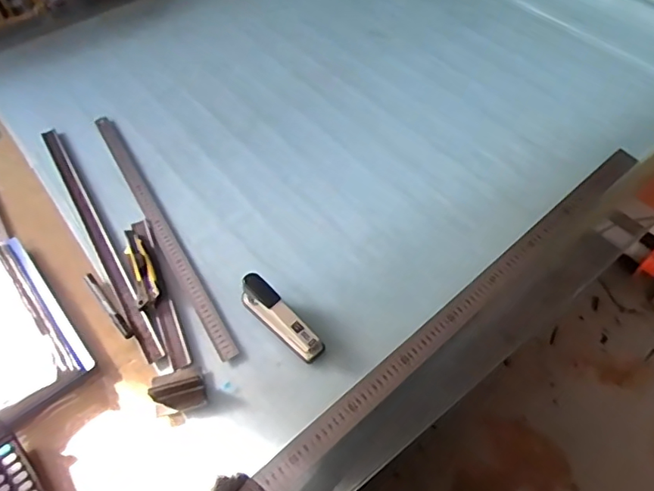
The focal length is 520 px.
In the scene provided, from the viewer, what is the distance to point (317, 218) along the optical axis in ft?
2.812

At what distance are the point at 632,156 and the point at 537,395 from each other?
808mm

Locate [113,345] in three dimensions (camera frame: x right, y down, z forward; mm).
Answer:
(-313, 148, 764)

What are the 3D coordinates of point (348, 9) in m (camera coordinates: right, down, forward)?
(0.051, -0.560, 1.233)

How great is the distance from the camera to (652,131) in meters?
0.946

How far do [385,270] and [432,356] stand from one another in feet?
0.501

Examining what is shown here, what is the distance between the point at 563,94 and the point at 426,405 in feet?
2.342

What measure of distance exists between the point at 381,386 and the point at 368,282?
0.170m

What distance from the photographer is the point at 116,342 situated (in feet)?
2.507

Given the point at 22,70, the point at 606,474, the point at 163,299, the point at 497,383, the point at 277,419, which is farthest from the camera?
the point at 497,383

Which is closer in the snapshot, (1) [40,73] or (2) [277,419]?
(2) [277,419]

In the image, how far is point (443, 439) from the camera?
4.618 ft

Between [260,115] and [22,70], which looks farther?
[22,70]

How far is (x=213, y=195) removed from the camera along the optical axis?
90.6cm

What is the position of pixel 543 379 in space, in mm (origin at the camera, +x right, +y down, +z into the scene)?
(629, 387, 1506)

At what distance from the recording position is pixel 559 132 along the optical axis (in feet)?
3.205

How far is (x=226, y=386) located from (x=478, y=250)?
43.1 centimetres

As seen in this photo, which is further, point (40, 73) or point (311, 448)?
point (40, 73)

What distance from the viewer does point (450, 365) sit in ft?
2.364

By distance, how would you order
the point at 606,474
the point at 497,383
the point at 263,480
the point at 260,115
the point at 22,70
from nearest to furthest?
the point at 263,480
the point at 260,115
the point at 22,70
the point at 606,474
the point at 497,383

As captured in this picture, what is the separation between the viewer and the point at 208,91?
3.947ft

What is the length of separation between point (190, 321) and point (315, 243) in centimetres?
22.6

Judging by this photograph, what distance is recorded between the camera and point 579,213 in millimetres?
860
